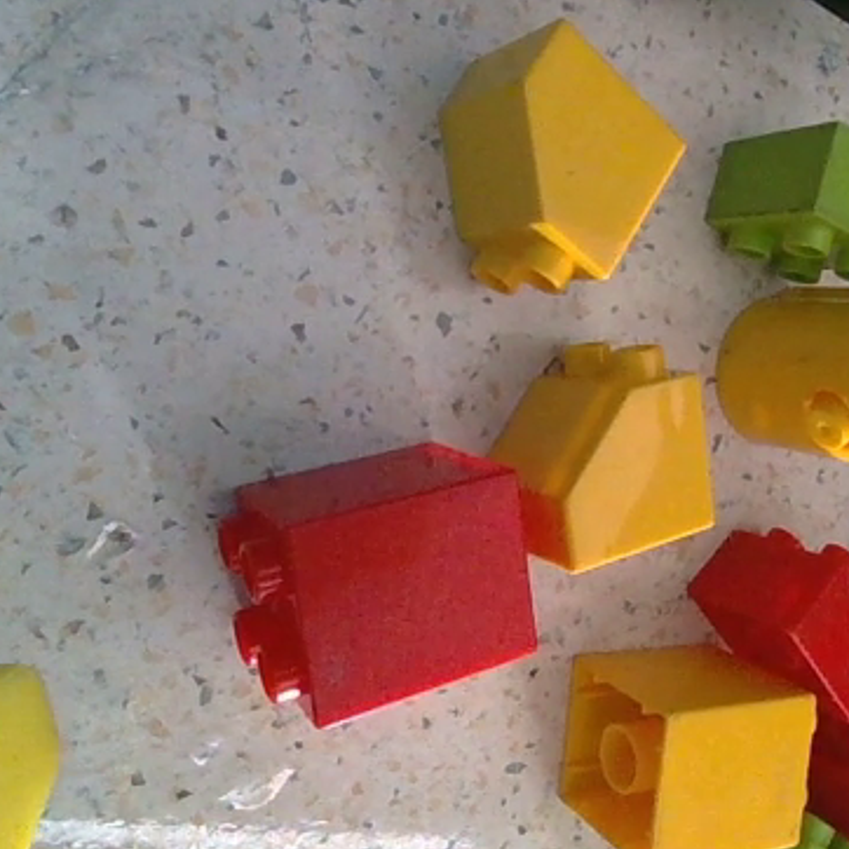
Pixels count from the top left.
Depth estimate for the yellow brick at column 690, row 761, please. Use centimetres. I'd estimate 16.8 cm.
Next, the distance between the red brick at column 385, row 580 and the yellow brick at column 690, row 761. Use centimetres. It comes to 7.4 cm.
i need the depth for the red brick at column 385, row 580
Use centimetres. The depth is 13.7 cm.
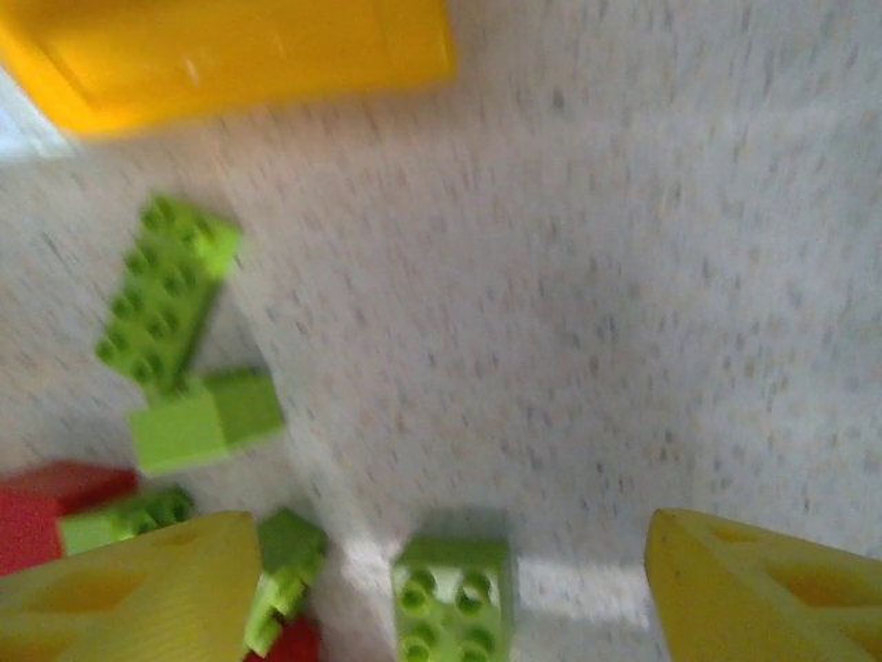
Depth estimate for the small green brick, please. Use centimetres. I'd estimate 14.9 cm.
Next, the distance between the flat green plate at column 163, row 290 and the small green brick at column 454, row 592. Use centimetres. It comes to 13.0 cm.
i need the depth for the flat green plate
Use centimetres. The depth is 17.5 cm.
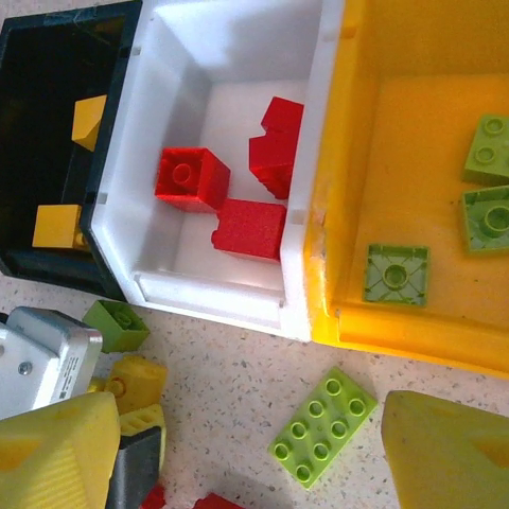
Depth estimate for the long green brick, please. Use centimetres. I'd estimate 23.1 cm.
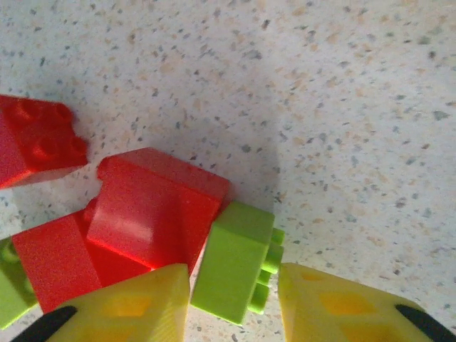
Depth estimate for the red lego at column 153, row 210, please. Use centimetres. I'd estimate 9.2 cm.
